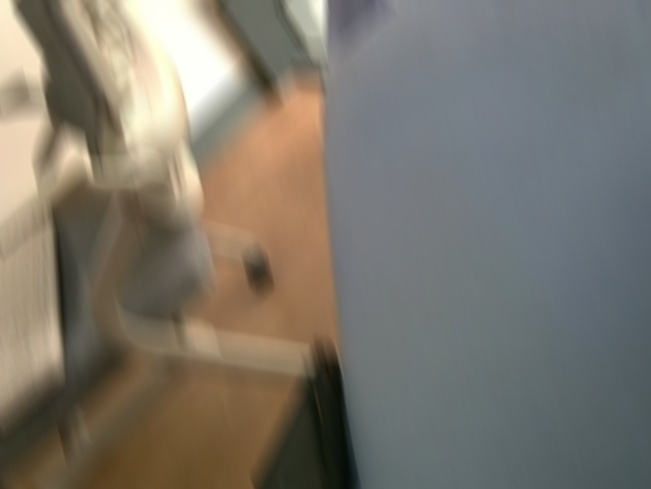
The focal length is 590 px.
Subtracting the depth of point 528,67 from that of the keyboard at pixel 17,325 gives 0.614 meters.
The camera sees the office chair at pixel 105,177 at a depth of 0.509 meters.
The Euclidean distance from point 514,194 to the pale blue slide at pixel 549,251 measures 0.007 meters.
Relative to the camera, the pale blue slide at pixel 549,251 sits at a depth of 0.064 meters.
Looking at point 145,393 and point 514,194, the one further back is point 145,393.
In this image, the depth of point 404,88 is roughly 0.076 meters.
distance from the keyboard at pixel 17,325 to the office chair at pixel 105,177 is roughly 0.289 meters
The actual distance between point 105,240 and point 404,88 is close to 0.530 meters.
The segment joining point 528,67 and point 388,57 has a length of 0.020 meters.
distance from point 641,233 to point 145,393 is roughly 0.756 meters
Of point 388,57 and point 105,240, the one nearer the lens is point 388,57.
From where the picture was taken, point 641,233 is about 0.062 meters away.
